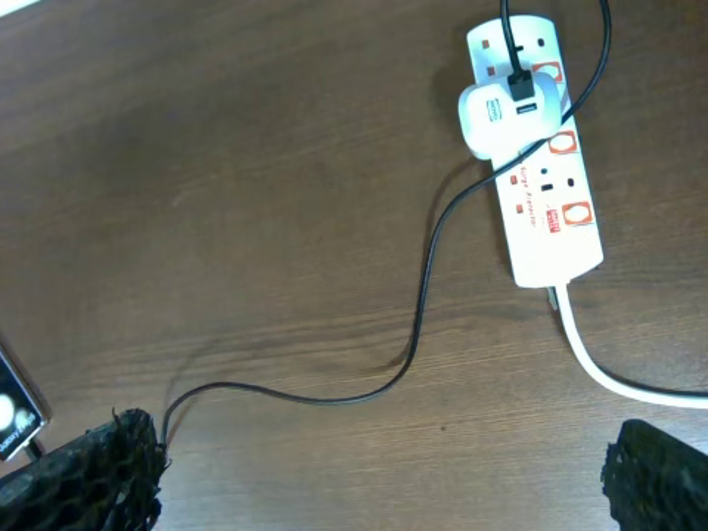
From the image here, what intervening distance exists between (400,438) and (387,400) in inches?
1.31

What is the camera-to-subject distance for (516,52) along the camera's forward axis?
348 mm

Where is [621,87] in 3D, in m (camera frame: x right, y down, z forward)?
(0.207, -0.138, 0.354)

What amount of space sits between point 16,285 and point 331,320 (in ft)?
1.16

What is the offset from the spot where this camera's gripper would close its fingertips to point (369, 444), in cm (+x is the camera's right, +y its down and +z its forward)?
(0.7, 11.7, 31.1)

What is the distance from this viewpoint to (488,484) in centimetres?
37.5

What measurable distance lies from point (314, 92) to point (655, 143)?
0.28 m

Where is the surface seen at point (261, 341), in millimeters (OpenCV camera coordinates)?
(-82, 68, 438)

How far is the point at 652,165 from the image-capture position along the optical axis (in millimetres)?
345

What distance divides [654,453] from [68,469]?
3.68 inches

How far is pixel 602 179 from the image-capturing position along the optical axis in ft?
1.17

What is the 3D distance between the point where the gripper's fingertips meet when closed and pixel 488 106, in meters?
0.29

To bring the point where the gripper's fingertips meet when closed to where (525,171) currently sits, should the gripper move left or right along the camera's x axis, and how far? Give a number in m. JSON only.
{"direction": "right", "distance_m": 0.121}

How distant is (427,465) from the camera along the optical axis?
1.281 feet

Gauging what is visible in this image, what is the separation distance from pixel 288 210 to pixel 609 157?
0.886 feet

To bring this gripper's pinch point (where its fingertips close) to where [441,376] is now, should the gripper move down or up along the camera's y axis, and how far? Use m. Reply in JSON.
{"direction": "down", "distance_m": 0.057}

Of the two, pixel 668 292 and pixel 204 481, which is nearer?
pixel 668 292

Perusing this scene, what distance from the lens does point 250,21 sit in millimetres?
454

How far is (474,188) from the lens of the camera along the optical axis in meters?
0.38

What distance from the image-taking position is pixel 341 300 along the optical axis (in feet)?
1.37

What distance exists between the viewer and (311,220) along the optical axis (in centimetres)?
42.8

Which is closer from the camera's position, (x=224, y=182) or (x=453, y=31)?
(x=453, y=31)

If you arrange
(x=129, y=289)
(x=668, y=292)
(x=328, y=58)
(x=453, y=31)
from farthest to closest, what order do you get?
(x=129, y=289) > (x=328, y=58) > (x=453, y=31) > (x=668, y=292)

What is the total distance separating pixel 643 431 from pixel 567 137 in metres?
0.31

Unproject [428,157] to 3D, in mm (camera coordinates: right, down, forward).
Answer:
(63, -91, 398)

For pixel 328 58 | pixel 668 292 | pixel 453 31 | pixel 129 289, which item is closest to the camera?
pixel 668 292
